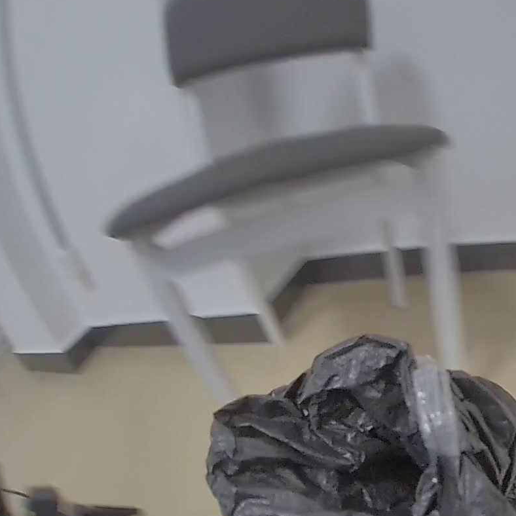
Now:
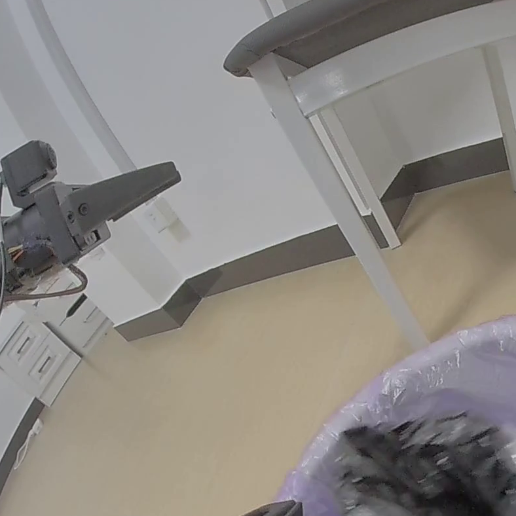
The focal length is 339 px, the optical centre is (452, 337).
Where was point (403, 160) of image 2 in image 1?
[303, 253]
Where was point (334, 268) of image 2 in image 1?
[220, 353]
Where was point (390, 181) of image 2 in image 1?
[285, 276]
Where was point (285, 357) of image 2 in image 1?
[161, 437]
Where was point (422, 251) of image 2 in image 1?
[297, 354]
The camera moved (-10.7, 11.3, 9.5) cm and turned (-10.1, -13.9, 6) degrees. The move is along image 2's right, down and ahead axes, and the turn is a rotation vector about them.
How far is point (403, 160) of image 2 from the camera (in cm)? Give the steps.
In image 1: (303, 253)
Lens distortion: too large to triangulate
Depth ≈ 88.8 cm
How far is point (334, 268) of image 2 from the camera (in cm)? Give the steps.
In image 1: (220, 353)
Lens distortion: too large to triangulate
Depth ≈ 80.2 cm
